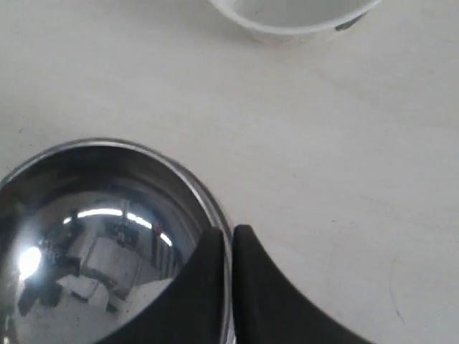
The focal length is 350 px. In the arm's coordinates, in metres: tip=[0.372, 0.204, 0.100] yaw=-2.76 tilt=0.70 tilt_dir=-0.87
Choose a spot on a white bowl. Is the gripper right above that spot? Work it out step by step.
White bowl: at (273, 21)
Spot straight below the gripper: (267, 259)
Error right in the picture ~ 0.006 m
Error up in the picture ~ 0.174 m
Picture right, in the arm's axes = (cos(yaw), sin(yaw)) = (cos(-2.76), sin(-2.76)) = (-0.928, -0.372)
Picture up, in the arm's axes = (-sin(yaw), cos(yaw)) = (0.372, -0.928)
Move = error right * picture right + error up * picture up = 0.006 * (-0.928, -0.372) + 0.174 * (0.372, -0.928) = (0.059, -0.164) m
New position = tip + move = (0.372, 0.204) + (0.059, -0.164) = (0.431, 0.040) m
Length of the move = sqrt(0.059**2 + (-0.164)**2) = 0.174 m
Lined up (within 0.02 m)? 0.174 >= 0.02, so no
